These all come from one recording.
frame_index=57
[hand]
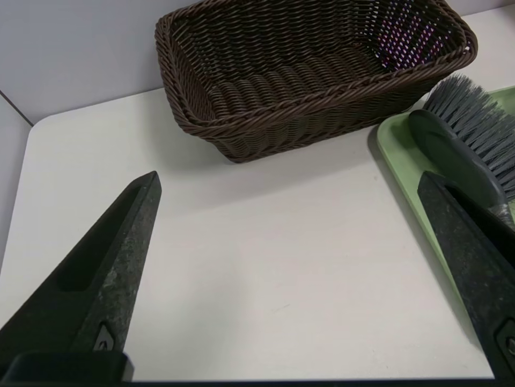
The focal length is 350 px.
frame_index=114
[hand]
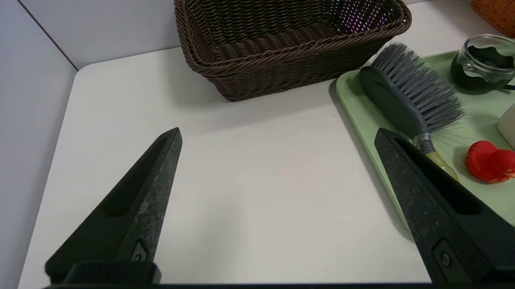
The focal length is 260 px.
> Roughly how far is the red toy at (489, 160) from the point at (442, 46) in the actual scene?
0.246m
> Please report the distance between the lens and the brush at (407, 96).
0.323m
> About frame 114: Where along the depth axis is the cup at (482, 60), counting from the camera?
0.354m
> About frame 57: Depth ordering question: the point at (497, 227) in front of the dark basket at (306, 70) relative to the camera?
yes
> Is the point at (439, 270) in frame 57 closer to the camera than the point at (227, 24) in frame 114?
yes
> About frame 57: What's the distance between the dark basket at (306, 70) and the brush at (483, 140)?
0.231m
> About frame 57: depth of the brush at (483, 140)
0.321m
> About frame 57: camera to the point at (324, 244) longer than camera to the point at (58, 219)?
no
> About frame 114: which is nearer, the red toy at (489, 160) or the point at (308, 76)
the red toy at (489, 160)
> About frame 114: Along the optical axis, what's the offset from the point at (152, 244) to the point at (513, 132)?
0.236m
